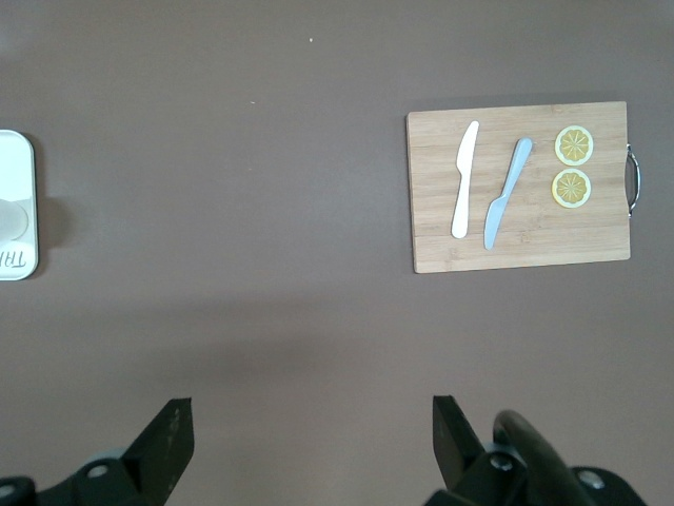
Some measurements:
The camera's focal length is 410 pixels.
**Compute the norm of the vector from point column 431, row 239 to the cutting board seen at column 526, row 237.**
Roughly 146 mm.

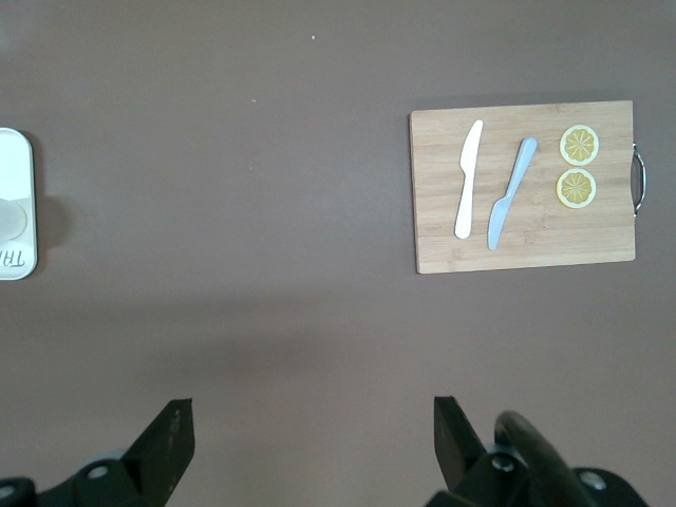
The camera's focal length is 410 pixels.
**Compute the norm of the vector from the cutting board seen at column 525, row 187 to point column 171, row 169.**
Roughly 526 mm.

